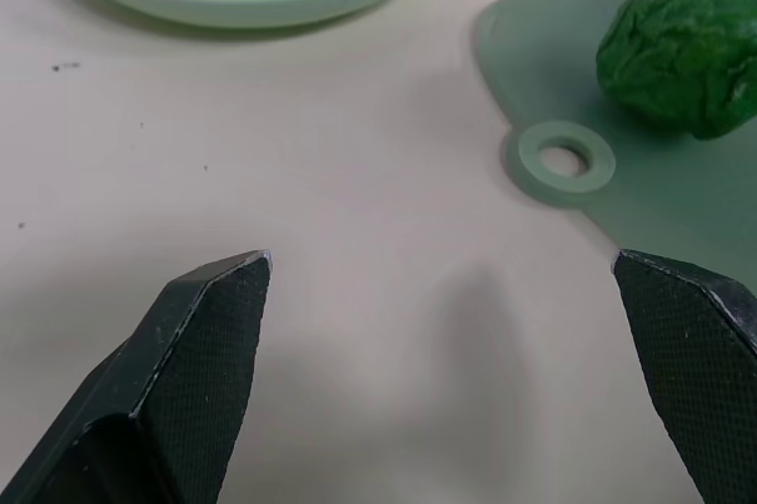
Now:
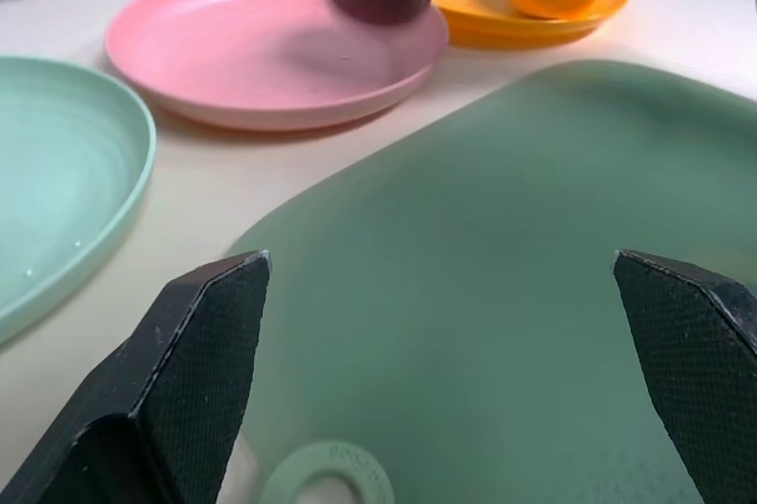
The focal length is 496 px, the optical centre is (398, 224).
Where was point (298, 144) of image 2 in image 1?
out of view
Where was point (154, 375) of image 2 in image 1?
on the gripper
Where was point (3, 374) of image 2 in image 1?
[323, 49]
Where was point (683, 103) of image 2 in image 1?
out of view
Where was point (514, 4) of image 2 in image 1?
out of view
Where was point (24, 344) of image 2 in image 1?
[335, 36]
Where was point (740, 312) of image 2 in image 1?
on the gripper
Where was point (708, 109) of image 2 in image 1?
out of view
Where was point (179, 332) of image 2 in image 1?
on the gripper
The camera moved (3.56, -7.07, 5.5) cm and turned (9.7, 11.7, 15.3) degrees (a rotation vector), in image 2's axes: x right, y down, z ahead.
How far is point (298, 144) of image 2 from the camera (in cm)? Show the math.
In image 1: out of view, so can't triangulate
Depth by eye ≈ 24.8 cm
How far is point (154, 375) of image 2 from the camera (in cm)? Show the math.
In image 1: it moves with the camera, so can't triangulate
Depth by eye ≈ 6.1 cm
